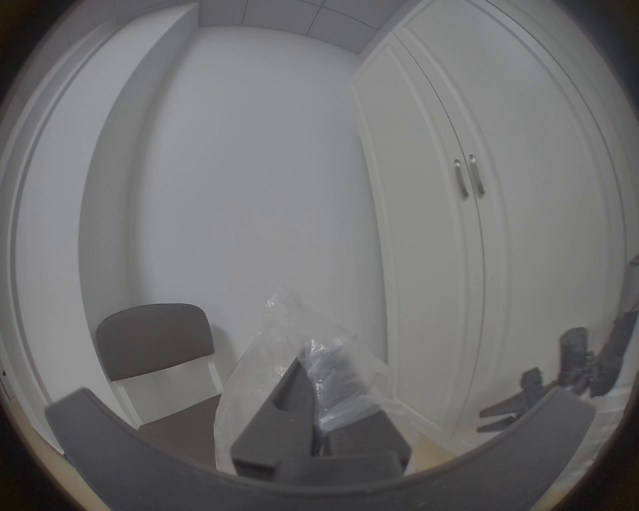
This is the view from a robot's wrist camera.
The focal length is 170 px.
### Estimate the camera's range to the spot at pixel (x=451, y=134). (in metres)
I'd say 0.354 m.

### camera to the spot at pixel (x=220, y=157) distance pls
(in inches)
25.5 in.

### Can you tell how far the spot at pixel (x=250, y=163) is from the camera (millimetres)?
The depth is 706 mm.

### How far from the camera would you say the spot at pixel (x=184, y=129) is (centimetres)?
The camera is 56.5 cm from the spot at pixel (x=184, y=129).

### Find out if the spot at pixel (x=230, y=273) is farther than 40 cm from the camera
Yes

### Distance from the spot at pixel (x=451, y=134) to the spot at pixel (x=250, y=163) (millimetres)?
I'd say 784 mm.

